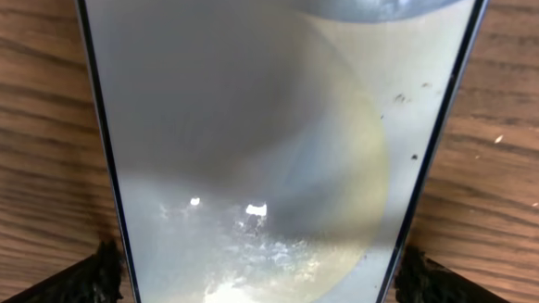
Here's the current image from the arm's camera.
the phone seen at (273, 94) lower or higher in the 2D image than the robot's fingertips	Higher.
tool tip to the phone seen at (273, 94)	55 millimeters.
